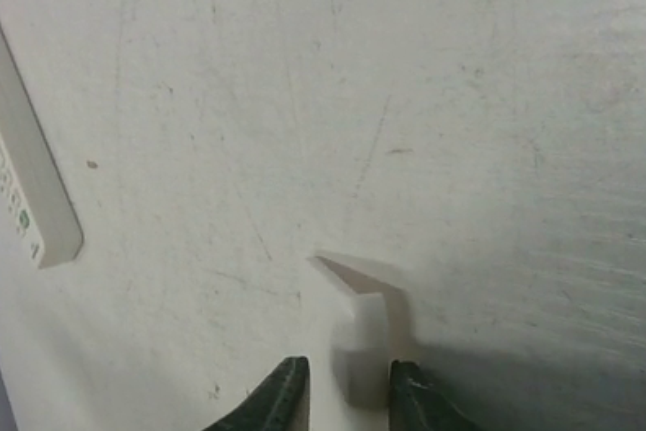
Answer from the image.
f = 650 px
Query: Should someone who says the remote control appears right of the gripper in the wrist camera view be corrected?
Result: Yes.
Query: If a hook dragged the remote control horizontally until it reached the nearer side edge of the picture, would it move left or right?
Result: Left.
